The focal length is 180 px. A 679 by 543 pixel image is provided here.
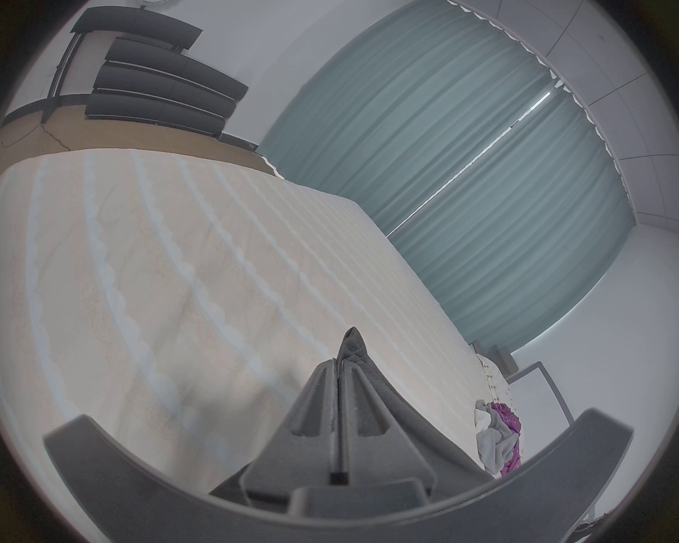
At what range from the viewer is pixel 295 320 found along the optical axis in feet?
0.752

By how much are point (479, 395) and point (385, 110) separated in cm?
193.8

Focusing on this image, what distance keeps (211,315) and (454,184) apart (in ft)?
5.100

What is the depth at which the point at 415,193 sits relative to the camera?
126.4cm

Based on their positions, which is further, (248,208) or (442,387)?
(442,387)

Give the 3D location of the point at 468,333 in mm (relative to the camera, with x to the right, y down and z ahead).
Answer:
(1174, 555, 1411)

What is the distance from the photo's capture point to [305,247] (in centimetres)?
36.4

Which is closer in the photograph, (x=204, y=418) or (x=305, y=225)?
(x=204, y=418)

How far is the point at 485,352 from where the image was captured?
141.5 cm

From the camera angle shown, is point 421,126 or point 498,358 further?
point 498,358

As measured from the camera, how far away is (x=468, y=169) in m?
1.074

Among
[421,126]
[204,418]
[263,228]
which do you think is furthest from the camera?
[421,126]

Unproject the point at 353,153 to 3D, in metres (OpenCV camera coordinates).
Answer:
(0.111, -0.961, 1.333)

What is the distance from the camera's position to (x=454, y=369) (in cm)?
56.8

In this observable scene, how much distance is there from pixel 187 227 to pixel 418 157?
150.2cm

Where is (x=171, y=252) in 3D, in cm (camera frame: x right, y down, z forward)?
(-18.0, -2.1, 15.4)

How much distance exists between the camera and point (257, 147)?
1.668 metres

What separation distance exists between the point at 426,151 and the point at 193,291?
1.577 meters

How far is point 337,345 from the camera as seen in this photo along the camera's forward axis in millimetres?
252

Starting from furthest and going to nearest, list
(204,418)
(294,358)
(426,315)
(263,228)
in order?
(426,315)
(263,228)
(294,358)
(204,418)

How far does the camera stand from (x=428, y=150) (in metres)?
1.140

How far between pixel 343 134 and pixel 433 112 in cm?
74.9

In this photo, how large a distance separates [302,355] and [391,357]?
20.7cm
